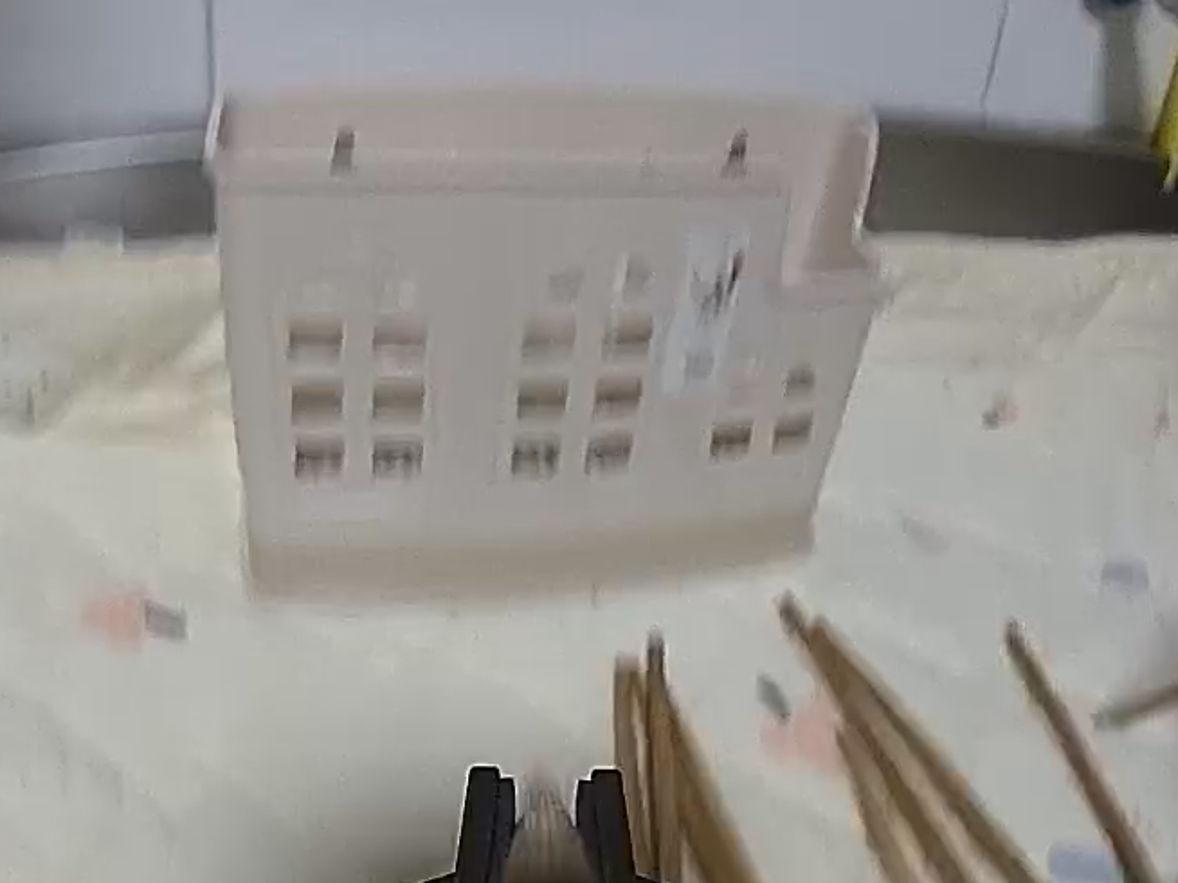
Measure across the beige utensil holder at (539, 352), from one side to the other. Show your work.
Real span: about 15.3 cm
Opposite edges: (541, 86), (547, 587)
Span in pixels = sqrt((547 - 541)^2 + (587 - 86)^2) = 501 px
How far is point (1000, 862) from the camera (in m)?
0.28
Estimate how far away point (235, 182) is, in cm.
25.0
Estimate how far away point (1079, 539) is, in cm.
40.1
